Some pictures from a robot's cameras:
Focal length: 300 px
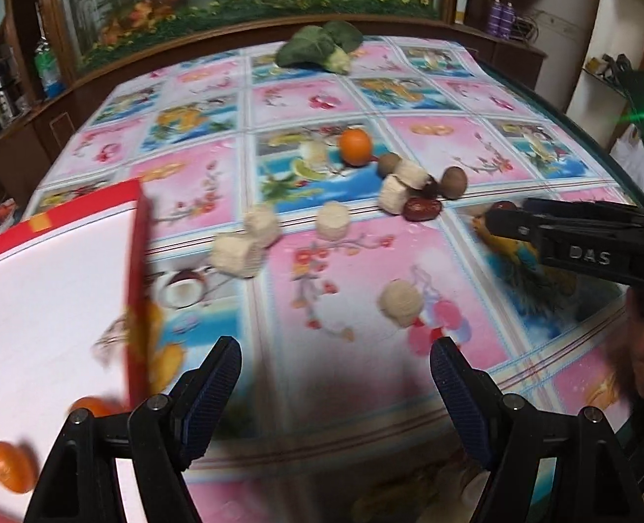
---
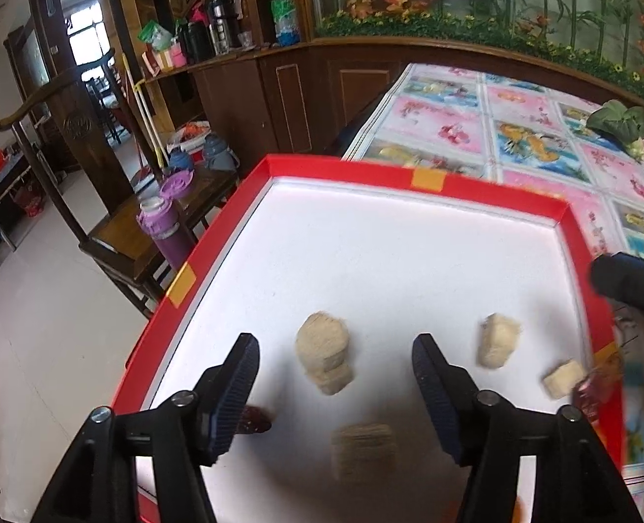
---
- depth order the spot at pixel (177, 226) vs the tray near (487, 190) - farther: the spot at pixel (177, 226)
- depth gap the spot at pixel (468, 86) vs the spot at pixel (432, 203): 21 centimetres
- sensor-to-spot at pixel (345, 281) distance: 19 centimetres
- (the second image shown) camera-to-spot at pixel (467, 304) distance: 17 centimetres
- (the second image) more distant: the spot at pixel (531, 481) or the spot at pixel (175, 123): the spot at pixel (175, 123)
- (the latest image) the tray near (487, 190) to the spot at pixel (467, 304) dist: 10 centimetres
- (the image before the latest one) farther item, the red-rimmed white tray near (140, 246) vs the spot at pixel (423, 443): the red-rimmed white tray near (140, 246)
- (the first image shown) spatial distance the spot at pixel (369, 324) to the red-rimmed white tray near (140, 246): 16 centimetres
